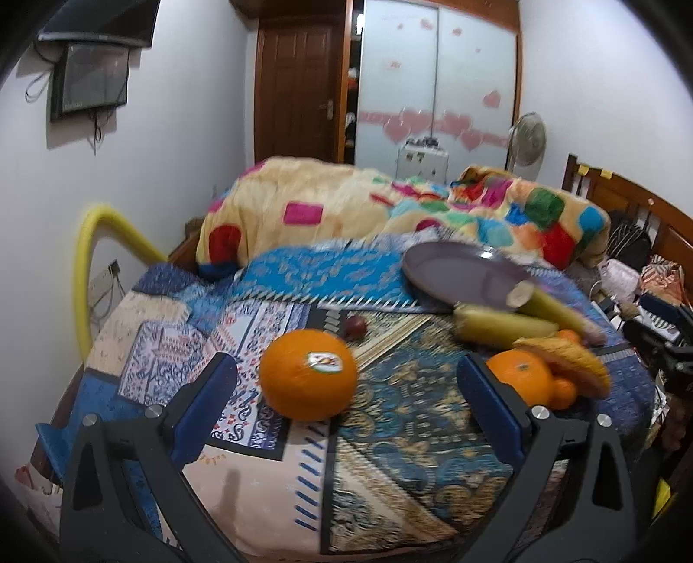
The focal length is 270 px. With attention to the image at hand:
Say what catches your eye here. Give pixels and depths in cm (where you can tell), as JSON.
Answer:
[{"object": "yellow tube", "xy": [87, 269]}, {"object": "stickered orange", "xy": [309, 375], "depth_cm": 14.4}]

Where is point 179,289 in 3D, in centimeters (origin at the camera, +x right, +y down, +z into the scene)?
(-33.7, 2.0, 46.0)

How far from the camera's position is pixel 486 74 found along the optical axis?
150.4 cm

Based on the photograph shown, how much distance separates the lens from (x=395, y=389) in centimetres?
19.1

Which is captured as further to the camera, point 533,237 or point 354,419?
point 533,237

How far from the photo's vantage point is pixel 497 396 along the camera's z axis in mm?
77

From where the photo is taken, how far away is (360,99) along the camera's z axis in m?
1.739

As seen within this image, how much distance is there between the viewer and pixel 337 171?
0.942m

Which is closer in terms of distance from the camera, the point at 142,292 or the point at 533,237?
the point at 142,292

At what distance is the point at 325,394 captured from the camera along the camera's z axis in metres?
0.144

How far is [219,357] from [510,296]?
26.5cm

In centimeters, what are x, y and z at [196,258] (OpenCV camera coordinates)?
(-39.5, -5.4, 61.5)

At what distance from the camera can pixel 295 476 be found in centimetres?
12.5

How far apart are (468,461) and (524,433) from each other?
10.4 cm

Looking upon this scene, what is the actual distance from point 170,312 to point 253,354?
27.3cm

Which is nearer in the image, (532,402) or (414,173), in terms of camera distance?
(532,402)

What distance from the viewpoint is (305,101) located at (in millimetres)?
2180

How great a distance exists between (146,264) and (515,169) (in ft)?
8.585
